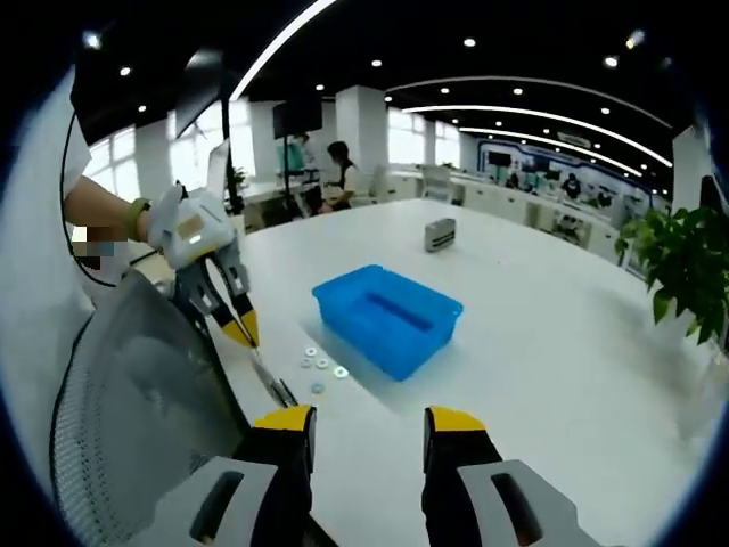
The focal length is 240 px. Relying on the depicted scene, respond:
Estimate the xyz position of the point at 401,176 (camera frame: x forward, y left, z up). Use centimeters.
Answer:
(312.3, -48.5, 166.4)

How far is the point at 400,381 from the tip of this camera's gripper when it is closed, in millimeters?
131

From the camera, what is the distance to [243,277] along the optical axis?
0.816ft

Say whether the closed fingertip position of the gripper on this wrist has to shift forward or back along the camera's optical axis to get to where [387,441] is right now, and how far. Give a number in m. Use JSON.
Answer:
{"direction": "forward", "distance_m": 0.065}

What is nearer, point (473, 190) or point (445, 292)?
point (445, 292)

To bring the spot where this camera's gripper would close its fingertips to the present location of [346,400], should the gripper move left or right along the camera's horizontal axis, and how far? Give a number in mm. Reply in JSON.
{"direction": "left", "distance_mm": 25}

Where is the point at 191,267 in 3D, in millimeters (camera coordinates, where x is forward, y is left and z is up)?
(209, 189, 28)

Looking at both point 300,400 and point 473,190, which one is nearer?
point 300,400

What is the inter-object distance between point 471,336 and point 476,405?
0.113m

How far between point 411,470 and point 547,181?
565.1 centimetres

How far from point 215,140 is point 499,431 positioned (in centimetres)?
453.1

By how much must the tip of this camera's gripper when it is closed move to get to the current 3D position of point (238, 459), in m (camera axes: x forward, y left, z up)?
(-0.071, 0.045, 0.009)

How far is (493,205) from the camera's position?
229.5 centimetres

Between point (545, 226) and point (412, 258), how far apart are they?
3822 mm

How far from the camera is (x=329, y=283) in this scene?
334 mm

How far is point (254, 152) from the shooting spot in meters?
3.427

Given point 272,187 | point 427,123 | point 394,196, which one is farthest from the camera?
point 427,123

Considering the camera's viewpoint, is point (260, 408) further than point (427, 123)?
No

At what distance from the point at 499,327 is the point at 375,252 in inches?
13.24

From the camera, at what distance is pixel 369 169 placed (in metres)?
3.813

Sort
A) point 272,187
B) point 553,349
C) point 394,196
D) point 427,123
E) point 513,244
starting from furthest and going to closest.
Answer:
1. point 427,123
2. point 394,196
3. point 272,187
4. point 513,244
5. point 553,349

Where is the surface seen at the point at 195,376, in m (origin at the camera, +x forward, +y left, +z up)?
(0.213, 0.198, -0.096)

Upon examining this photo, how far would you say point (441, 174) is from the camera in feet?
8.668

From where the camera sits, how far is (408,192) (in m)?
3.142

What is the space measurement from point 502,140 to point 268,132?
5599mm

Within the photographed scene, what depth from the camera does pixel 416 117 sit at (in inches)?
187.05

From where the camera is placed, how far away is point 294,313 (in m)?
0.359
